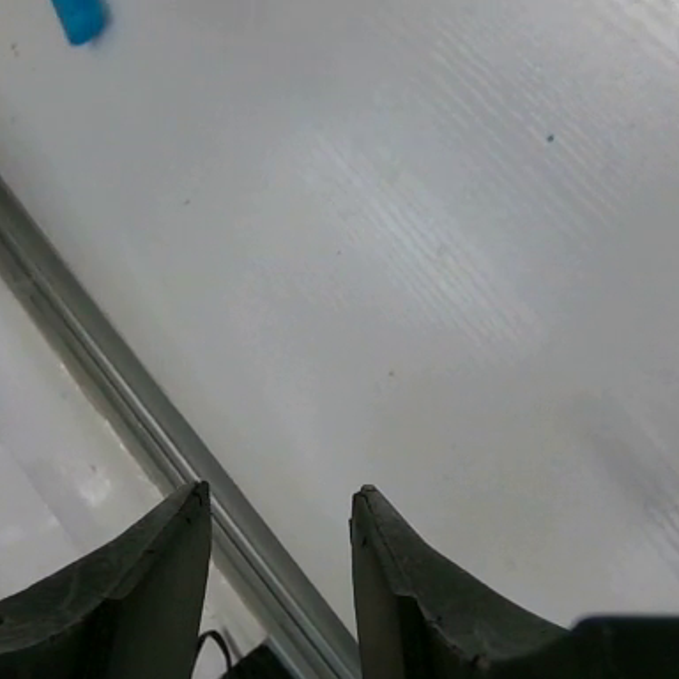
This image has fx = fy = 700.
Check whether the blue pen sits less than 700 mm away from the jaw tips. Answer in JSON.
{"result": true}

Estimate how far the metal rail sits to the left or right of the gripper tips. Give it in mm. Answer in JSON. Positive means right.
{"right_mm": 9}

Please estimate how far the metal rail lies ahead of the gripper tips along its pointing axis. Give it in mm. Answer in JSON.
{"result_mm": 82}

